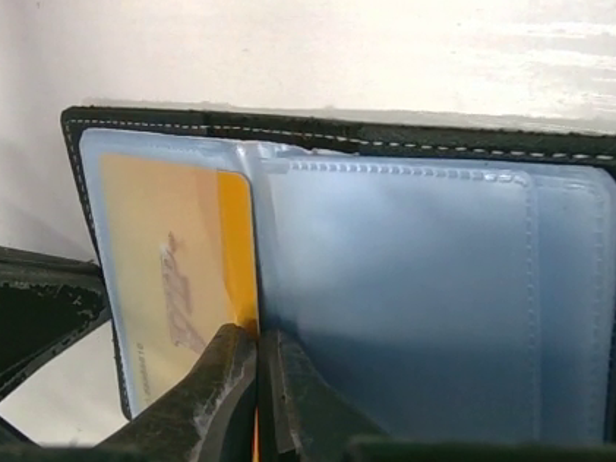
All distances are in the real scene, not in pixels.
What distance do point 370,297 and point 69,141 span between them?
0.11m

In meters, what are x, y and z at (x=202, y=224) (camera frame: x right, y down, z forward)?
(-0.025, -0.001, 0.148)

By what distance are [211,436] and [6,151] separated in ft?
0.57

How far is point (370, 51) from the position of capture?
11.6 centimetres

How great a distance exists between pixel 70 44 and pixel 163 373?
0.10 m

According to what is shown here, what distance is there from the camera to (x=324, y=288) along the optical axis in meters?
0.13

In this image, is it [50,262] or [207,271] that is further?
[50,262]

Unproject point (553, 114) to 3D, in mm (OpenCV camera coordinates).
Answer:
(37, -18, 99)

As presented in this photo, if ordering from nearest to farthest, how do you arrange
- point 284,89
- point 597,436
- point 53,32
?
1. point 597,436
2. point 284,89
3. point 53,32

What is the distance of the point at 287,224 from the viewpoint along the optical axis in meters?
0.13

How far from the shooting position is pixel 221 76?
0.14m

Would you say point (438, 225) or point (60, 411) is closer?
point (438, 225)

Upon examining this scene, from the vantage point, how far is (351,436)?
0.269ft

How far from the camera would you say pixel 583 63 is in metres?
0.10

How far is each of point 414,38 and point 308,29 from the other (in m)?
0.02

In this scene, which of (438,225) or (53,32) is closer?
(438,225)

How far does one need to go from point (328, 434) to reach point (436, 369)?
1.73 inches

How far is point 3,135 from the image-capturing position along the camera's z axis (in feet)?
0.70

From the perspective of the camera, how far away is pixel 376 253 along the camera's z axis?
12.1 cm

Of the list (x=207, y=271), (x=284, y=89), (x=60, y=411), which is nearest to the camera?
(x=284, y=89)

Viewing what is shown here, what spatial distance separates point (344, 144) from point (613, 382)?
0.202 feet

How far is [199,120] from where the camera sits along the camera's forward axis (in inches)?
5.75

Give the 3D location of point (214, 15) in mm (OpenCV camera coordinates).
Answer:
(-20, -46, 137)
